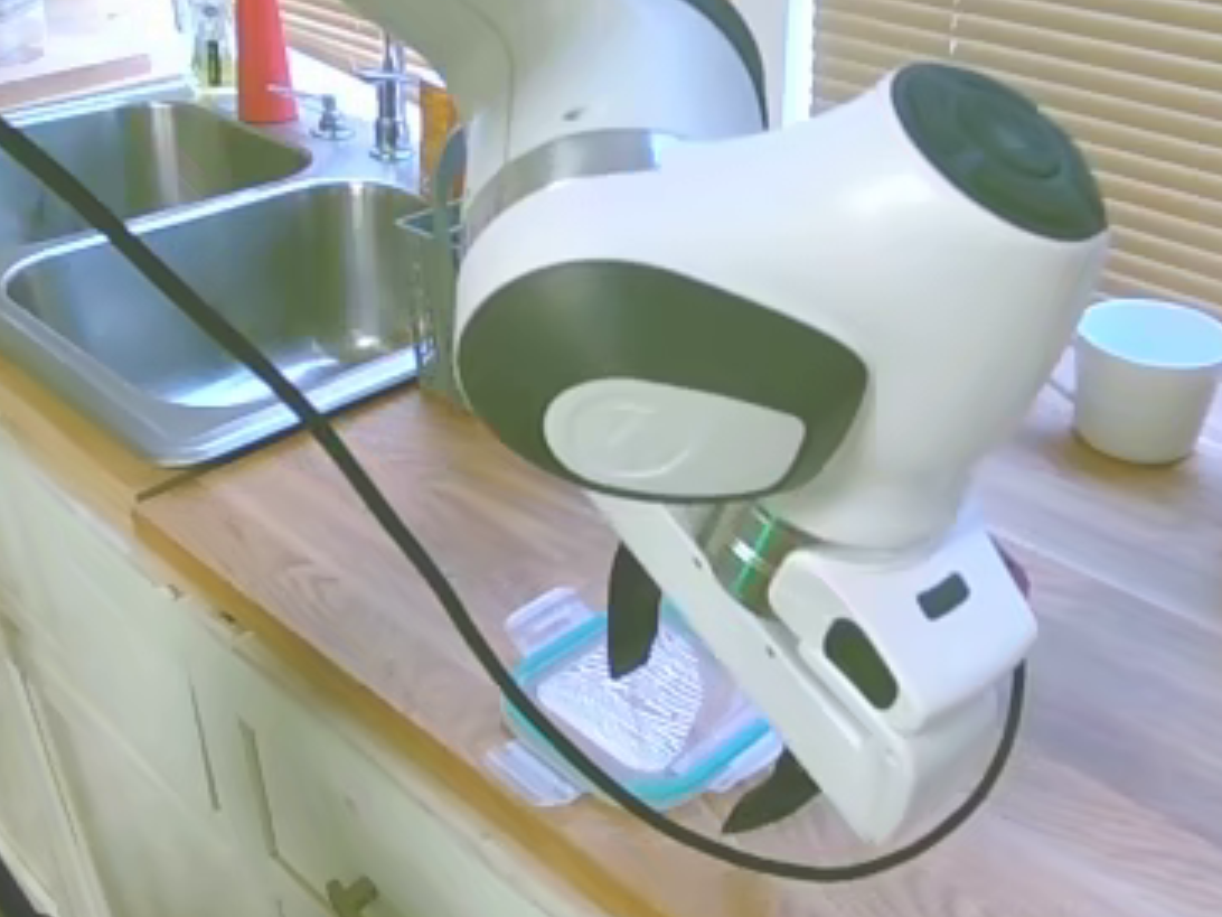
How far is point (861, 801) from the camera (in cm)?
46.4
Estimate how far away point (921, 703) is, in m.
0.407
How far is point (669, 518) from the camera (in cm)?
50.6
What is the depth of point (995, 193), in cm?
32.4
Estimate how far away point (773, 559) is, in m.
0.420
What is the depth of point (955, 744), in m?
0.435
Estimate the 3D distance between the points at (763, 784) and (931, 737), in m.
0.117
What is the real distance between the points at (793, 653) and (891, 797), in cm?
6.1
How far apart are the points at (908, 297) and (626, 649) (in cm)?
29.1
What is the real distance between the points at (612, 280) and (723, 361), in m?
0.034
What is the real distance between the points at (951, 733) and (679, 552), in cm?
12.7
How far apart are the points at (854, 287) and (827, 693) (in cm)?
18.4
